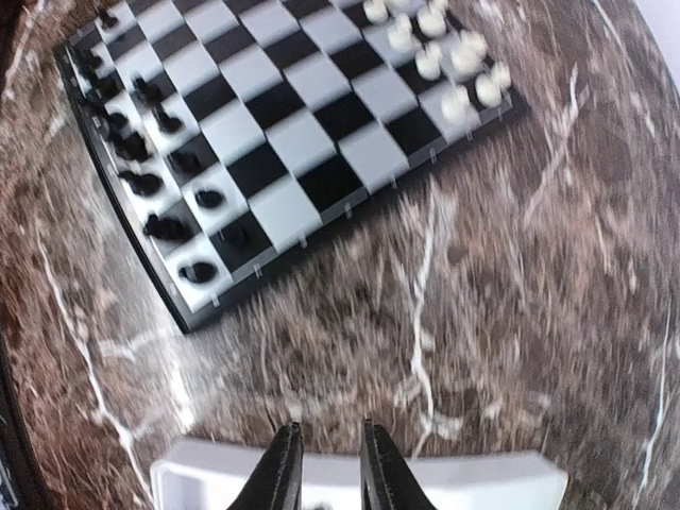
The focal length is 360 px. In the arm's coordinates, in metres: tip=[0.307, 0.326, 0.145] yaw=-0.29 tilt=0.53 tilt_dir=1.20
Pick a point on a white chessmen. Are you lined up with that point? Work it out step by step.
White chessmen: at (428, 58)
Where the gripper would land: (322, 355)
Error right in the image ≈ 0.072 m
Error up in the image ≈ 0.196 m
Image right, in the arm's axes = (cos(yaw), sin(yaw)) = (cos(-0.29), sin(-0.29)) = (0.958, -0.286)
Image up, in the arm's axes = (-sin(yaw), cos(yaw)) = (0.286, 0.958)
Move = error right × image right + error up × image up = 0.072 × (0.958, -0.286) + 0.196 × (0.286, 0.958) = (0.125, 0.167) m
Goal = tip + move = (0.307, 0.326) + (0.125, 0.167) = (0.432, 0.493) m
Distance to move = √(0.125² + 0.167²) = 0.209 m
Lined up (within 0.02 m)? 0.209 ≥ 0.02, so no
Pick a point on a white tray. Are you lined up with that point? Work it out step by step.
White tray: at (199, 475)
Where the gripper would land: (322, 355)
Error right in the image ≈ -0.074 m
Error up in the image ≈ -0.069 m
Image right, in the arm's axes = (cos(yaw), sin(yaw)) = (cos(-0.29), sin(-0.29)) = (0.958, -0.286)
Image up, in the arm's axes = (-sin(yaw), cos(yaw)) = (0.286, 0.958)
Move = error right × image right + error up × image up = -0.074 × (0.958, -0.286) + (-0.069) × (0.286, 0.958) = (-0.091, -0.045) m
Goal = tip + move = (0.307, 0.326) + (-0.091, -0.045) = (0.216, 0.281) m
Distance to move = √((-0.091)² + (-0.045)²) = 0.102 m
Lined up (within 0.02 m)? 0.102 ≥ 0.02, so no
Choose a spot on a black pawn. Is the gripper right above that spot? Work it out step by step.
Black pawn: at (202, 271)
Where the gripper would land: (322, 355)
Error right in the image ≈ -0.072 m
Error up in the image ≈ 0.053 m
Image right, in the arm's axes = (cos(yaw), sin(yaw)) = (cos(-0.29), sin(-0.29)) = (0.958, -0.286)
Image up, in the arm's axes = (-sin(yaw), cos(yaw)) = (0.286, 0.958)
Move = error right × image right + error up × image up = -0.072 × (0.958, -0.286) + 0.053 × (0.286, 0.958) = (-0.054, 0.071) m
Goal = tip + move = (0.307, 0.326) + (-0.054, 0.071) = (0.253, 0.397) m
Distance to move = √((-0.054)² + 0.071²) = 0.089 m
Lined up (within 0.02 m)? 0.089 ≥ 0.02, so no
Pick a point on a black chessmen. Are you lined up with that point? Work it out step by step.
Black chessmen: at (145, 185)
Where the gripper would land: (322, 355)
Error right in the image ≈ -0.113 m
Error up in the image ≈ 0.107 m
Image right, in the arm's axes = (cos(yaw), sin(yaw)) = (cos(-0.29), sin(-0.29)) = (0.958, -0.286)
Image up, in the arm's axes = (-sin(yaw), cos(yaw)) = (0.286, 0.958)
Move = error right × image right + error up × image up = -0.113 × (0.958, -0.286) + 0.107 × (0.286, 0.958) = (-0.078, 0.135) m
Goal = tip + move = (0.307, 0.326) + (-0.078, 0.135) = (0.229, 0.461) m
Distance to move = √((-0.078)² + 0.135²) = 0.156 m
Lined up (within 0.02 m)? 0.156 ≥ 0.02, so no
